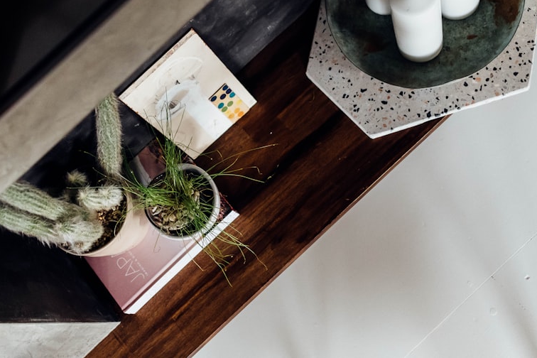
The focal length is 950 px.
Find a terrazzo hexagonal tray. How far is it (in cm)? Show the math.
Position in the image: (420, 102)
Endpoints: (324, 91), (530, 64)
Apparent size = sqrt((530 - 324)**2 + (91 - 64)**2) = 208 px
Actual size ~ 32.1 cm
Depth = focal length * actual size / apparent size = 950 * 32.1 / 208 = 146.6 cm
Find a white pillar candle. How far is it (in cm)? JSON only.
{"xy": [417, 16], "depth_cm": 127.3}
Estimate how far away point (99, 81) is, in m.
0.787
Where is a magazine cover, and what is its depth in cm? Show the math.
Position in the image: (189, 94)
Endpoints: (138, 79), (244, 113)
Apparent size = sqrt((244 - 138)**2 + (113 - 79)**2) = 111 px
Actual size ~ 17.0 cm
Depth = focal length * actual size / apparent size = 950 * 17.0 / 111 = 145.5 cm
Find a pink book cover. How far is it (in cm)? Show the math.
Position in the image: (150, 255)
Endpoints: (116, 302), (221, 195)
Apparent size = sqrt((221 - 116)**2 + (302 - 195)**2) = 150 px
Actual size ~ 22.7 cm
Depth = focal length * actual size / apparent size = 950 * 22.7 / 150 = 143.8 cm
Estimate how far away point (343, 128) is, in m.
1.520
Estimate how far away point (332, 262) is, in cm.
181.6
